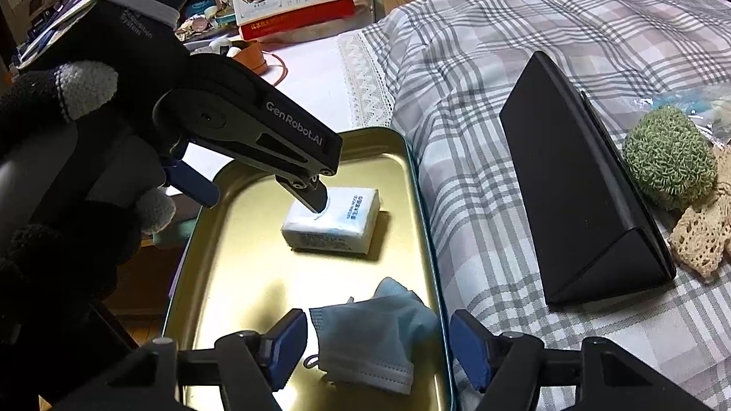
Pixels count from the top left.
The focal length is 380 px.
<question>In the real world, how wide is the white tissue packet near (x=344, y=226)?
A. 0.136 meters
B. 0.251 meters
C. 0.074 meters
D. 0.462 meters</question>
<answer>C</answer>
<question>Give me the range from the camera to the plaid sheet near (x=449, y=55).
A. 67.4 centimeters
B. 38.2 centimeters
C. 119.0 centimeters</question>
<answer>B</answer>
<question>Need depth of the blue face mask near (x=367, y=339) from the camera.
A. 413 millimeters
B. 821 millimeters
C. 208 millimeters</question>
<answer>C</answer>
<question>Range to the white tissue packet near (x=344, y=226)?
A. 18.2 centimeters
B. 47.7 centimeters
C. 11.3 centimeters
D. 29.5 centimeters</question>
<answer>D</answer>
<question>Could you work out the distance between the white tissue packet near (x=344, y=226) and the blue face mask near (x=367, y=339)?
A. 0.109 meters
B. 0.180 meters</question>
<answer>A</answer>
